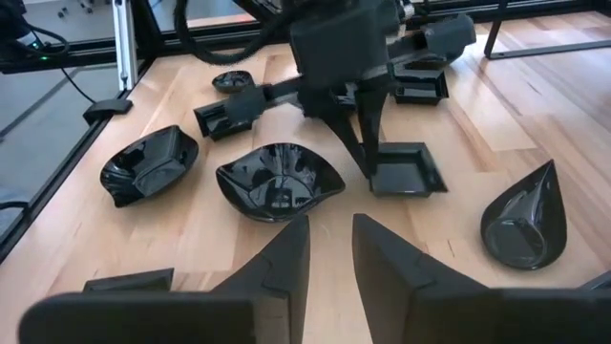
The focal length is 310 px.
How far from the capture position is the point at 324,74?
0.204m

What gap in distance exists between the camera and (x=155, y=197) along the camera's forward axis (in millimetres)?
288

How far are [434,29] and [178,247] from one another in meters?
0.245

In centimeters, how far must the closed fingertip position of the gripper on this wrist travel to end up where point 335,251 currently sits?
12.6

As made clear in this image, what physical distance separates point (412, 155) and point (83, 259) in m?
0.292

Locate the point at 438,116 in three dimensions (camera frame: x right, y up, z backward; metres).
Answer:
(0.146, 0.063, -0.333)

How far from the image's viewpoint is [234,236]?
24.7 cm

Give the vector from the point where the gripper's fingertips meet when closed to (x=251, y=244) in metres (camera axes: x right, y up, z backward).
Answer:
(-0.050, -0.035, -0.131)

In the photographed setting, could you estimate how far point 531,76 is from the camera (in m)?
0.371

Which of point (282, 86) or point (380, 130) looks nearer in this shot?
point (282, 86)

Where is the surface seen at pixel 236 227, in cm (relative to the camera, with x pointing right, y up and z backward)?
(-5.4, -4.4, -25.3)

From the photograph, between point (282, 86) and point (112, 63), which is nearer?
point (282, 86)

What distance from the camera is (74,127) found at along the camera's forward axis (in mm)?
412

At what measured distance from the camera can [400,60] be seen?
0.761 feet

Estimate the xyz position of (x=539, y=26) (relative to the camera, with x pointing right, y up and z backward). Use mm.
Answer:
(360, 225, -467)

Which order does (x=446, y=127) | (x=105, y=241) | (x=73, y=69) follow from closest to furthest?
(x=105, y=241) < (x=446, y=127) < (x=73, y=69)

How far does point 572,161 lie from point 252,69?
39.3cm

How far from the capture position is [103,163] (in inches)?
13.04

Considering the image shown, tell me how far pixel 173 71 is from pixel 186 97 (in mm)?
99

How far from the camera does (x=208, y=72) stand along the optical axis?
467 mm

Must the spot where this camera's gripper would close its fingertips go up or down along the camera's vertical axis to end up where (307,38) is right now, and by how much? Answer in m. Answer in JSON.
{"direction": "up", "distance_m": 0.103}

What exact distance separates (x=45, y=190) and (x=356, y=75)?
324 millimetres

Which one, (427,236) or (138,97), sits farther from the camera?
(138,97)

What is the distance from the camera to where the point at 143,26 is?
49.0 cm

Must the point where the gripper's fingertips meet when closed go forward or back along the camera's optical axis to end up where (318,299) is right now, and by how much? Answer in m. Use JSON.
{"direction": "forward", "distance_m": 0.095}

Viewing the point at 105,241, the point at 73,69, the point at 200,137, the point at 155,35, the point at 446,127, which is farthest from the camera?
the point at 73,69

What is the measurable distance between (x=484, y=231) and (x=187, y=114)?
34.1cm
